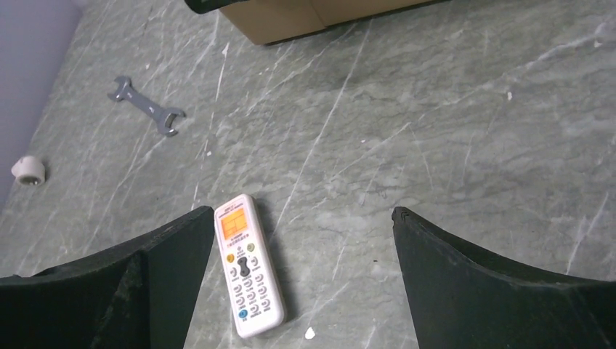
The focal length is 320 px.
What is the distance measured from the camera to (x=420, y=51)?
1.033 feet

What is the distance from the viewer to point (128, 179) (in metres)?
0.457

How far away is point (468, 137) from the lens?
26.8 centimetres

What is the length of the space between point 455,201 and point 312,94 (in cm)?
19.0

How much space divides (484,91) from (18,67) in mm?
886

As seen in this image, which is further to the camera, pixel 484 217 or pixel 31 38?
pixel 31 38

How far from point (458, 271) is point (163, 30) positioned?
24.64 inches

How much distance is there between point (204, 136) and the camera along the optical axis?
414mm

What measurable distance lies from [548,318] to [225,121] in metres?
0.397

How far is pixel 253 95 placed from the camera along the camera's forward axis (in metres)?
0.398

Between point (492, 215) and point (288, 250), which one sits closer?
point (492, 215)

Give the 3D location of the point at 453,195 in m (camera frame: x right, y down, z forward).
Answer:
(0.115, 0.018, 0.258)

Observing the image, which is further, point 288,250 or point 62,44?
point 62,44

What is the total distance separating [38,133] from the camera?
2.102 ft

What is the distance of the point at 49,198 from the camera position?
539mm

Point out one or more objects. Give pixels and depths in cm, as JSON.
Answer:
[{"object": "remote", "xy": [250, 267], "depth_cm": 29.4}]

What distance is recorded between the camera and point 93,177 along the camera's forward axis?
0.501m

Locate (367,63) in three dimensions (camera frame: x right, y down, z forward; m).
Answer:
(0.057, -0.117, 0.338)
